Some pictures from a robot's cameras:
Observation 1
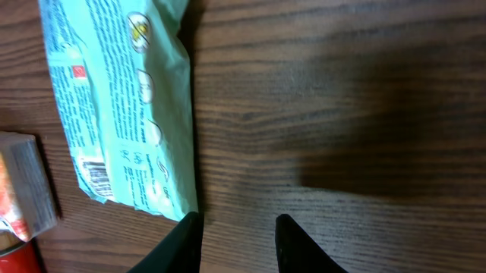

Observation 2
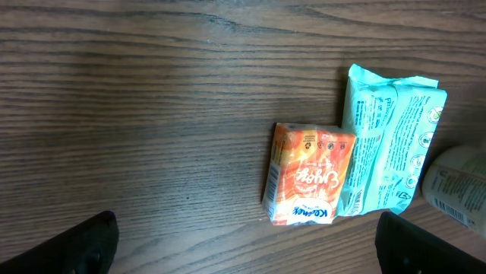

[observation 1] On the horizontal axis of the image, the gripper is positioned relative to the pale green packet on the right.
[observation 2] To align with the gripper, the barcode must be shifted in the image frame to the left.
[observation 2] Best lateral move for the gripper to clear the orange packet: left.
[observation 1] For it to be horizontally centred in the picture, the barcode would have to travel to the right.
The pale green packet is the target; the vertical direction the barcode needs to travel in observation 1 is up.
